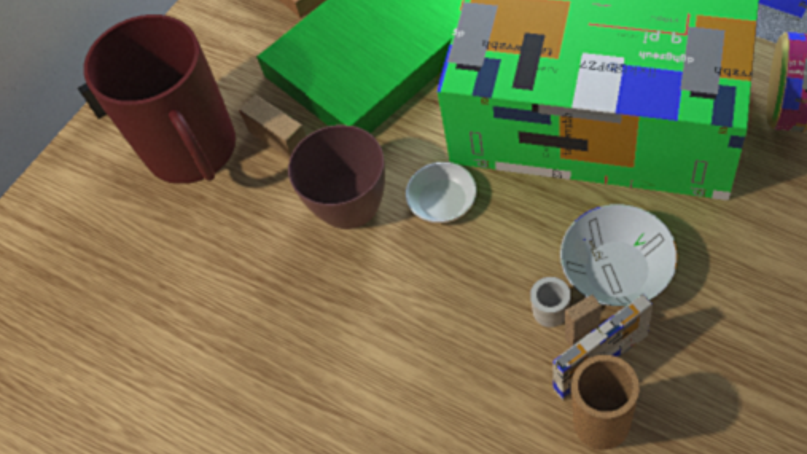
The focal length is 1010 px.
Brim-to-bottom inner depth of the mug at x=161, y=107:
0.12 metres
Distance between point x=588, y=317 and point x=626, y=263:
0.09 metres
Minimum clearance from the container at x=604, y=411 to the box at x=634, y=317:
0.01 metres
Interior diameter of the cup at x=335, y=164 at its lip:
0.08 metres
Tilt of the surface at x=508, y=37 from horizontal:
0 degrees
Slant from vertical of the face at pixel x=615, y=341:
1 degree
